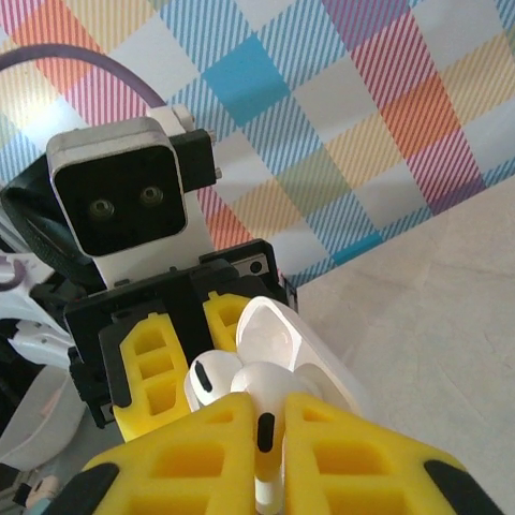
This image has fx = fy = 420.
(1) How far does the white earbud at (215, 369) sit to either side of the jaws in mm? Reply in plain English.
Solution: That's 15 mm to the left.
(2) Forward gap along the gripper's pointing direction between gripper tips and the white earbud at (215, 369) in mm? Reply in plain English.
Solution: About 21 mm.
